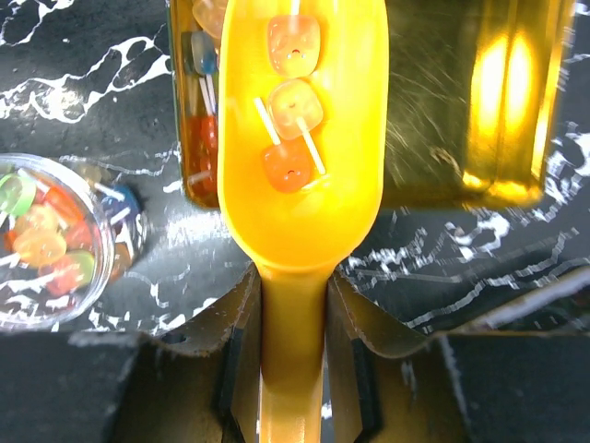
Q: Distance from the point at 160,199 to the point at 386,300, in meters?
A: 0.166 m.
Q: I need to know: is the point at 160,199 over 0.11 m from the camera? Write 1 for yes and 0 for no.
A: 1
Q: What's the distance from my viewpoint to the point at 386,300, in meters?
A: 0.254 m.
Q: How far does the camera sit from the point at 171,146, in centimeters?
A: 22.0 cm.
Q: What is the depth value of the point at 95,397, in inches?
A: 1.2 in.
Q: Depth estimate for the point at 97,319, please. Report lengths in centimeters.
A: 23.5 cm.
